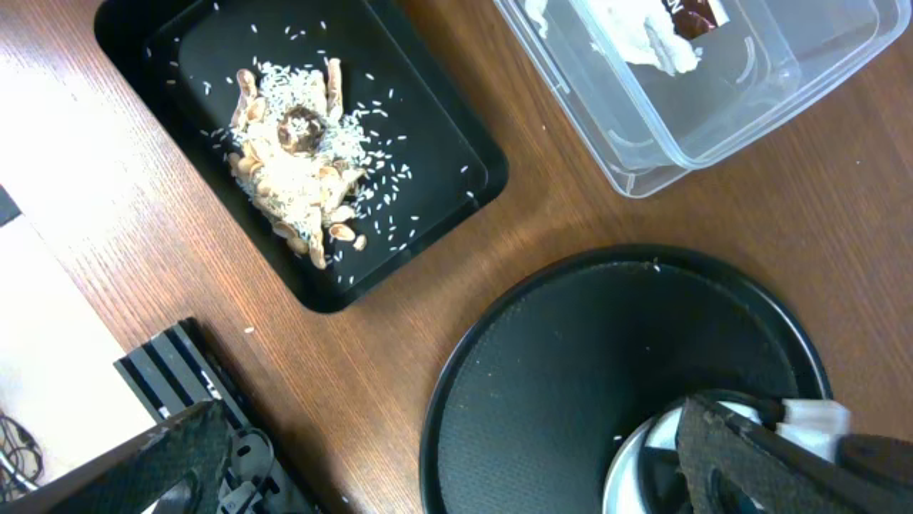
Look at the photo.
Aiming the tool tip at the black tray at <153, 33> without moving forward requires 23.7cm to the left and 7.2cm up.
From the fingertips, the distance to the round tray at <638, 326> comes to 34.6cm.
Looking through the camera, the black tray at <153, 33> is about 35.6cm away.
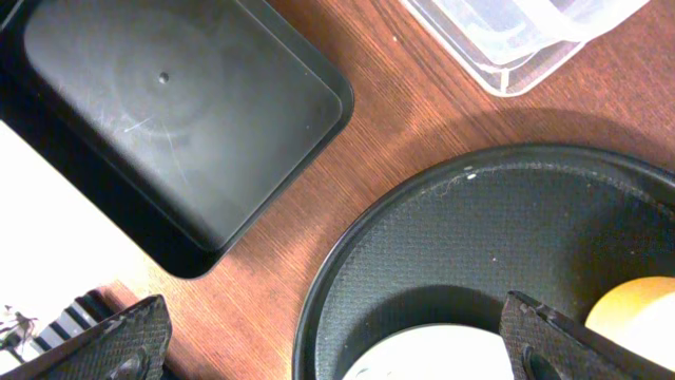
Aiming the tool tip at the black tray at <200, 98> without moving forward requires 10.9cm to the left and 1.9cm up.
From the fingertips, the distance to the round tray at <535, 220> comes to 22.8cm.
Looking through the camera, the black tray at <200, 98> is about 27.0cm away.
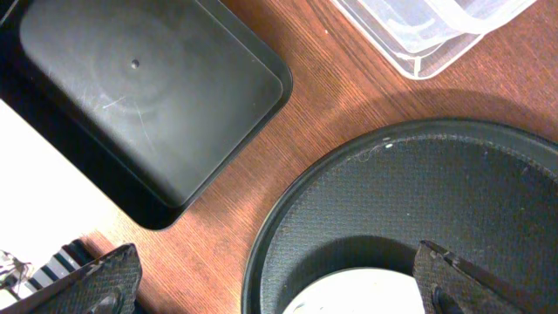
Aiming the tool tip at the black tray at <169, 84> without moving forward requires 10.6cm to the left and 1.7cm up.
Looking through the camera, the black tray at <169, 84> is about 27.0cm away.
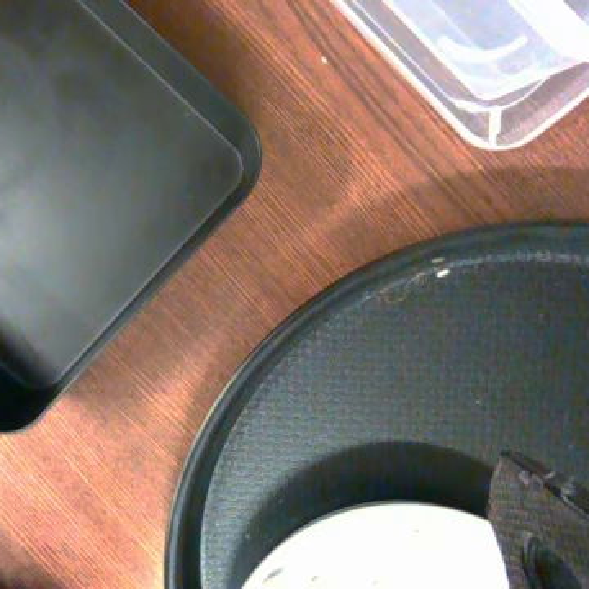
Aiming the tool tip at the black tray at <30, 156> without moving forward requires 10.6cm to the left and 1.8cm up.
Looking through the camera, the round tray at <542, 341> is about 26.4cm away.
